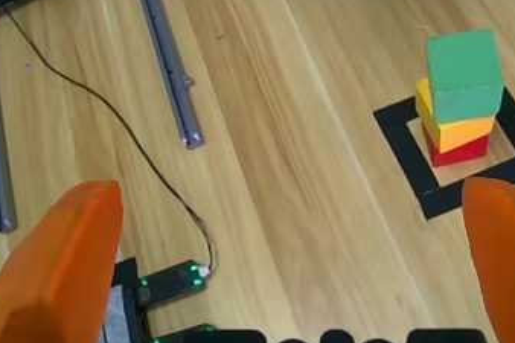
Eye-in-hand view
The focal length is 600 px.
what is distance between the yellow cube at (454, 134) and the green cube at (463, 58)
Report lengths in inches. Roughly 2.3 inches
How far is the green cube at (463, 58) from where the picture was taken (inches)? Roughly 14.1 inches
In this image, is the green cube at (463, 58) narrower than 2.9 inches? Yes
